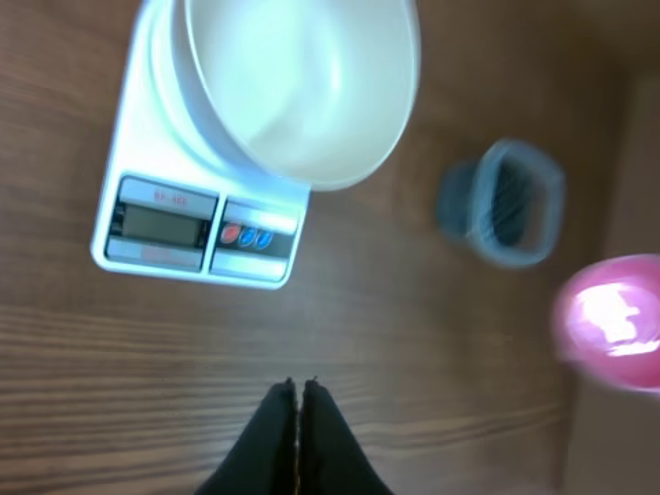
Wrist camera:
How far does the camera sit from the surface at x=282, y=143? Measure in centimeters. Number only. 31.4
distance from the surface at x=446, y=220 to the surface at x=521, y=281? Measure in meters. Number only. 0.238
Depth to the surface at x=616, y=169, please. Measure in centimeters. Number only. 86.0
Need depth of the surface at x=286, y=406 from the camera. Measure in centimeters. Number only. 8.2
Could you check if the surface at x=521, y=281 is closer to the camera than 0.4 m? Nope
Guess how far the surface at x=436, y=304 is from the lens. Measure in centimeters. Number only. 53.1
